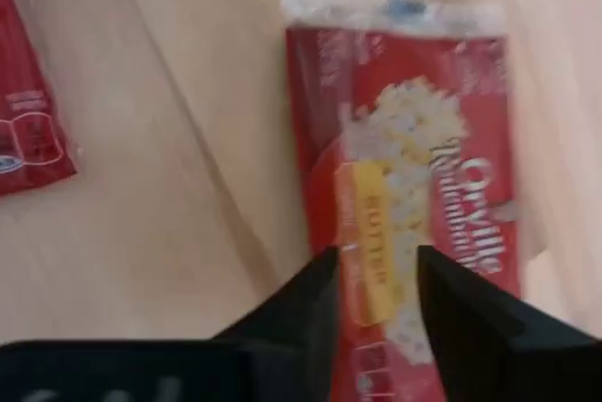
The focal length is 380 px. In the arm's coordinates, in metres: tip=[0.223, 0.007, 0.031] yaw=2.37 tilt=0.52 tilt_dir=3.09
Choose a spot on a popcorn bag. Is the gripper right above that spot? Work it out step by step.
Popcorn bag: at (425, 205)
Where the gripper would land: (342, 243)
Offset right in the image ≈ 0.035 m
Offset up in the image ≈ 0.013 m
Image right, in the arm's axes = (cos(yaw), sin(yaw)) = (cos(2.37), sin(2.37)) = (-0.717, 0.697)
Image up, in the arm's axes = (-sin(yaw), cos(yaw)) = (-0.697, -0.717)
Move = offset right · image right + offset up · image up = 0.035 · (-0.717, 0.697) + 0.013 · (-0.697, -0.717) = (-0.034, 0.015) m
Goal = tip + move = (0.223, 0.007) + (-0.034, 0.015) = (0.189, 0.022) m
Length of the move = √((-0.034)² + 0.015²) = 0.037 m
Lined up (within 0.02 m)? 0.037 ≥ 0.02, so no
